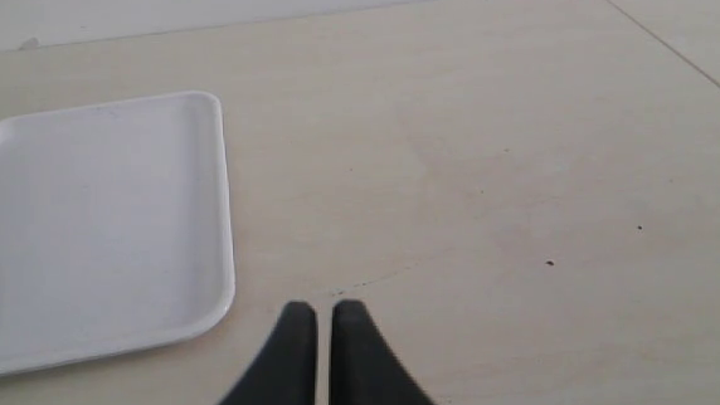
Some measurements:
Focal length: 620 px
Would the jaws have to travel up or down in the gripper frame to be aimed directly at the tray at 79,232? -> down
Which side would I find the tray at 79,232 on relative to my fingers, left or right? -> left
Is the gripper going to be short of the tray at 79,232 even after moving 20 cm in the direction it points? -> yes
